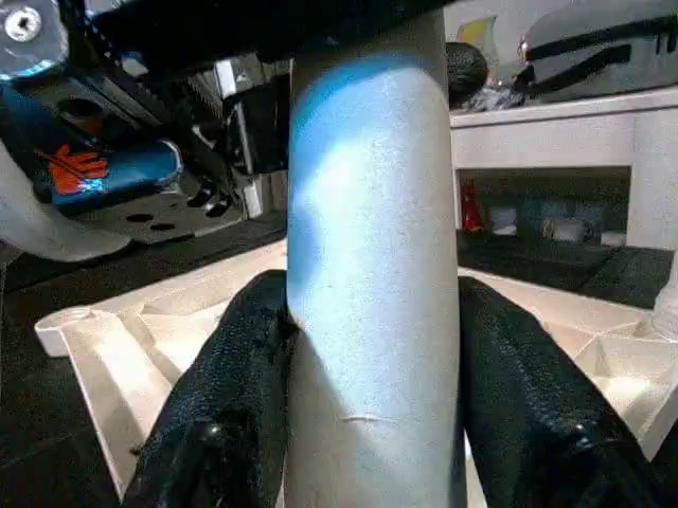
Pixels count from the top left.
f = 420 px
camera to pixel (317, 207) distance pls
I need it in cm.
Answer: About 9.2 cm.
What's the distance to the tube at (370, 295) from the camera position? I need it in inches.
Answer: About 3.3 in.
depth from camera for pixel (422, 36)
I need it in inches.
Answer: About 3.7 in.
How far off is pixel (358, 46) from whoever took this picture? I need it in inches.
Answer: About 3.7 in.
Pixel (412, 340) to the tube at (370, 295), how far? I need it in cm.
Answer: About 1.2 cm.
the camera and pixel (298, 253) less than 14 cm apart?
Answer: Yes.
